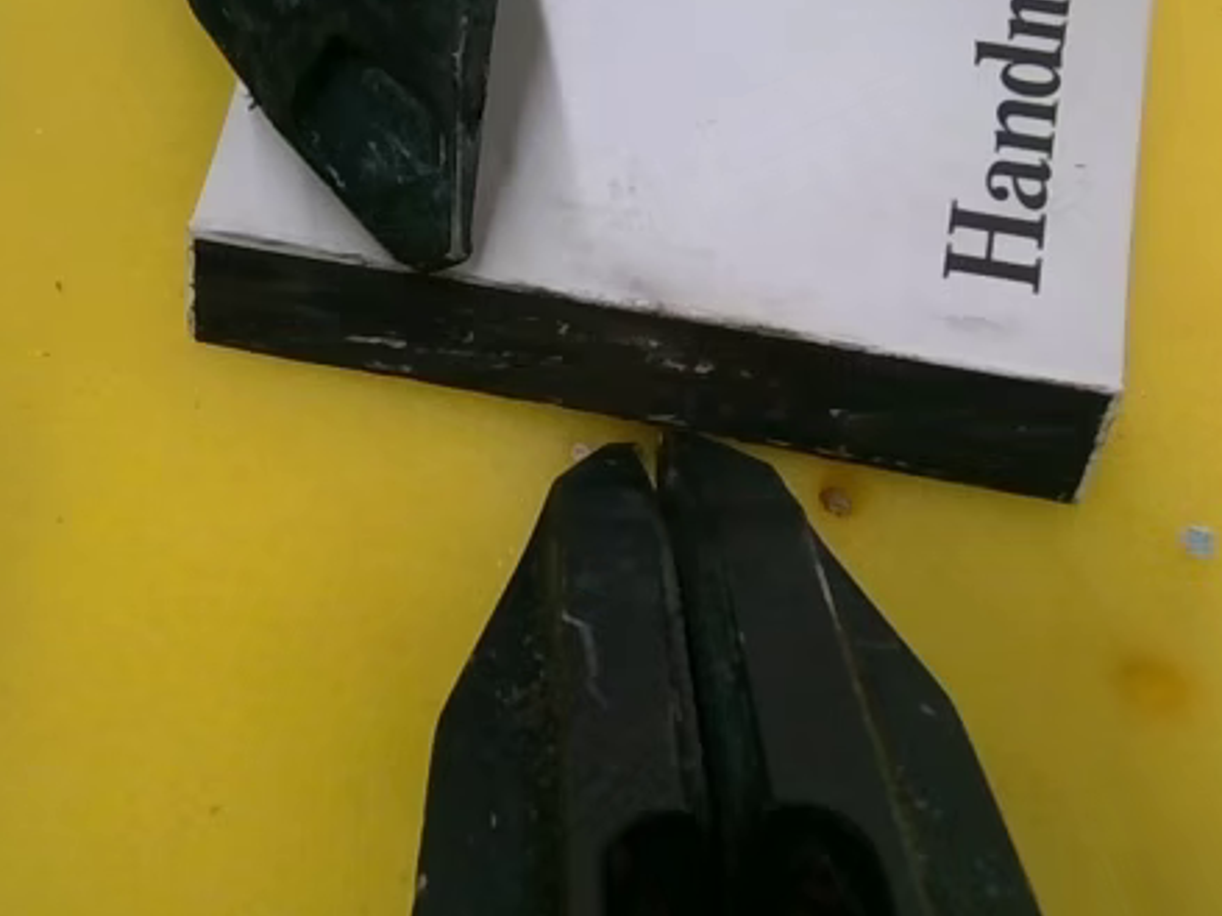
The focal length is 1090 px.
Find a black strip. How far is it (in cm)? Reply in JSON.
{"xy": [1017, 435], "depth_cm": 9.4}
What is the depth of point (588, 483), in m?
0.089
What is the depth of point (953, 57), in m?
0.100
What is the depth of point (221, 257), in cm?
9.9
